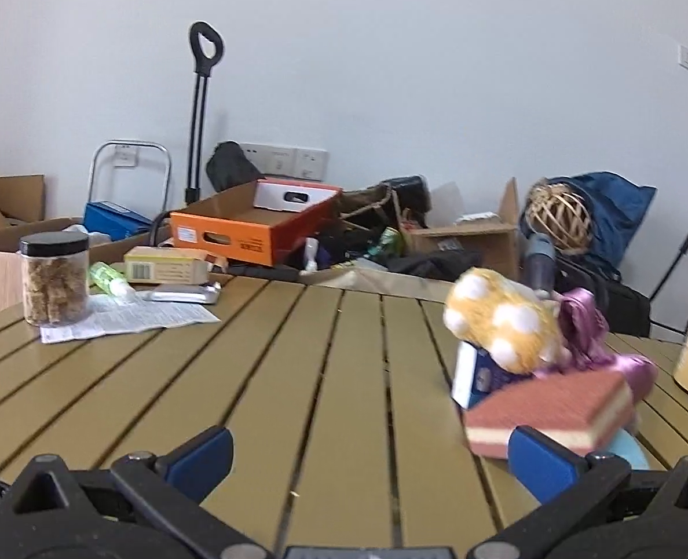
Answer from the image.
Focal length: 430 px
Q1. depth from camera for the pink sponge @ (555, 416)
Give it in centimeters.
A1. 22.0 cm

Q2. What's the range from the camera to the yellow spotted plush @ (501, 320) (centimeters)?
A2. 30.5 cm

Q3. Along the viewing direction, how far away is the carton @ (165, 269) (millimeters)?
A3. 586 mm

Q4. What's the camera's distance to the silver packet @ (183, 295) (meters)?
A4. 0.536 m

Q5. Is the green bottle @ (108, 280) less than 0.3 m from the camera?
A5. Nope

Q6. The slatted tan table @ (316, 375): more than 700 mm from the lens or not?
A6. Nope

